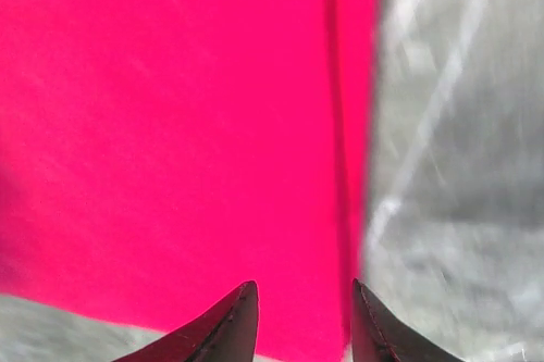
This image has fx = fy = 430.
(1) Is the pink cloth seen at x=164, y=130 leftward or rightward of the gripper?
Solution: Left
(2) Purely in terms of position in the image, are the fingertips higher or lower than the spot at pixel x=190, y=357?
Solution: Higher
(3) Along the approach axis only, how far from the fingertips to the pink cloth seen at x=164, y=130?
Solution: 0.066 meters
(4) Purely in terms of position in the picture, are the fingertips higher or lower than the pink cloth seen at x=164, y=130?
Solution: Lower
